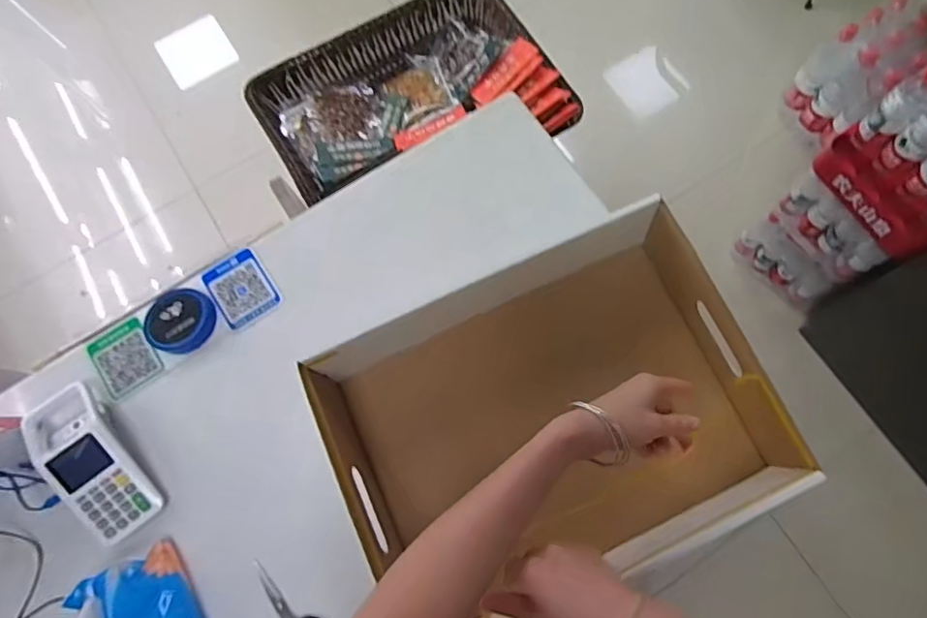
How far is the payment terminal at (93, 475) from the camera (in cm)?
60.2
